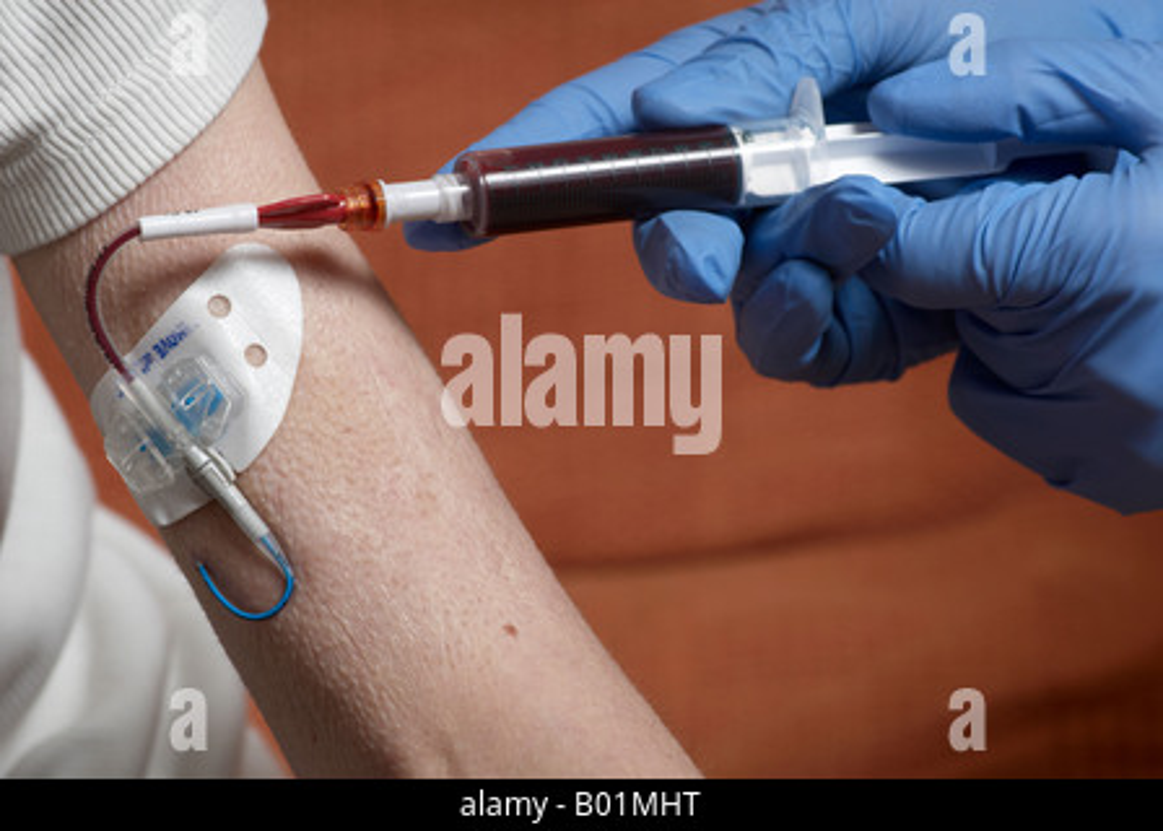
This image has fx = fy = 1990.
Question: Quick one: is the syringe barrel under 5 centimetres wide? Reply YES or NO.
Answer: YES

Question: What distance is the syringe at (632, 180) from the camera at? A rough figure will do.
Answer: 45 centimetres

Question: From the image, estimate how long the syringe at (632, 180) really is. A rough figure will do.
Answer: 22 centimetres

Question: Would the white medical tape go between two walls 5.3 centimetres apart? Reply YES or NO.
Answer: YES

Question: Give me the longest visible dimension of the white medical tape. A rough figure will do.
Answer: 6 centimetres

